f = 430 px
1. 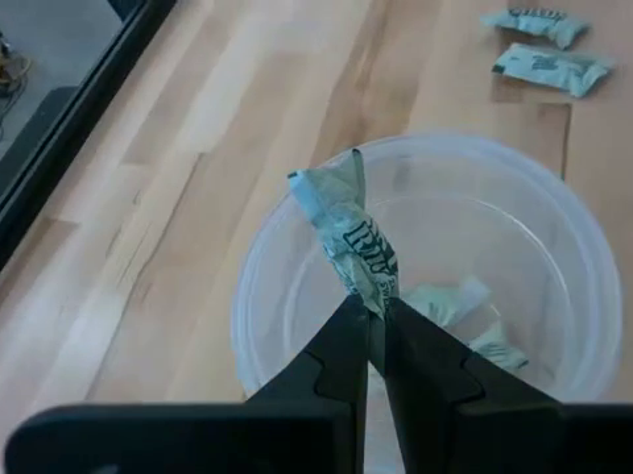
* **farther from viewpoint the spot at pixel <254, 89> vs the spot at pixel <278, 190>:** the spot at pixel <254, 89>
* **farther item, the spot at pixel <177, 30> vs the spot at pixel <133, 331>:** the spot at pixel <177, 30>
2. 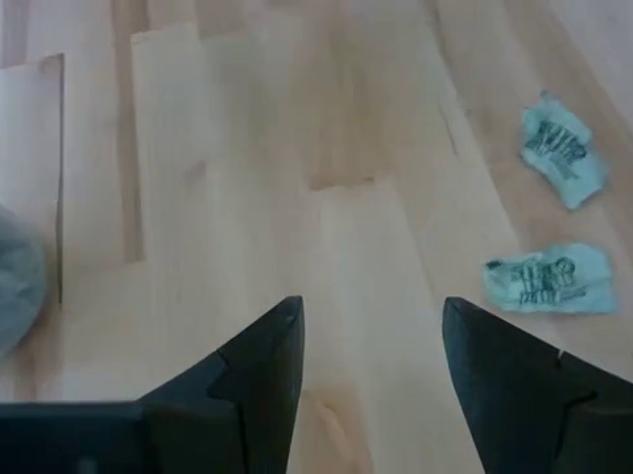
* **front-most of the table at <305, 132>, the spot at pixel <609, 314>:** the spot at pixel <609, 314>
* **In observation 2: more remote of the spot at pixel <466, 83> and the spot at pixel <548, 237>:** the spot at pixel <466, 83>
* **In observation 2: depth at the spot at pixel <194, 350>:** 19.6 centimeters
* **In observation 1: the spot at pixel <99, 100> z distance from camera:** 37.3 centimeters
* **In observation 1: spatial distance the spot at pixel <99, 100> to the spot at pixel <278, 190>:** 21.4 centimeters
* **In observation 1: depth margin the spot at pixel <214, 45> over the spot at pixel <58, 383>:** 11.6 centimeters
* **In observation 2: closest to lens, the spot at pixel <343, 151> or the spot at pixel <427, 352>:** the spot at pixel <427, 352>
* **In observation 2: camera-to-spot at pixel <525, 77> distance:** 22.3 centimeters
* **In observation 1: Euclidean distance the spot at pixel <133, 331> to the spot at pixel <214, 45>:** 24.8 centimeters
